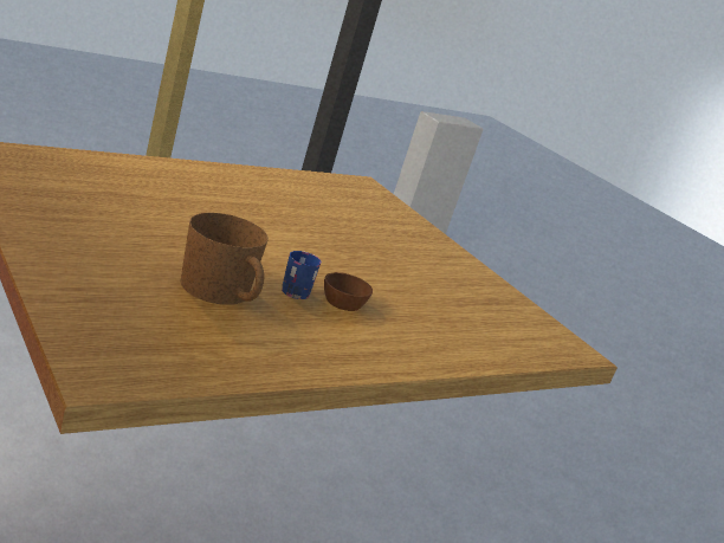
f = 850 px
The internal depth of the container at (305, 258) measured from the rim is 4.6 cm.
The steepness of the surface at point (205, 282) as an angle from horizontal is 86°.
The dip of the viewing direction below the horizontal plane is 22°.
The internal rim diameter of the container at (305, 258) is 3.9 cm.
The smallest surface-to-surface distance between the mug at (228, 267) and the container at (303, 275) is 4.3 cm.
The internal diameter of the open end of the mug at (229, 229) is 9.3 cm.
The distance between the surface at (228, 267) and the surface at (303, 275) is 11.5 cm.
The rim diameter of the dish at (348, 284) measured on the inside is 6.0 cm.
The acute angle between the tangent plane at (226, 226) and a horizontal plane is 87°.
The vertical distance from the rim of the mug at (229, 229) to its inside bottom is 7.5 cm.
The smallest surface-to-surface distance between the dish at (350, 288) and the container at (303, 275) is 1.2 cm.
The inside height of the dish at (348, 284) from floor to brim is 2.1 cm.
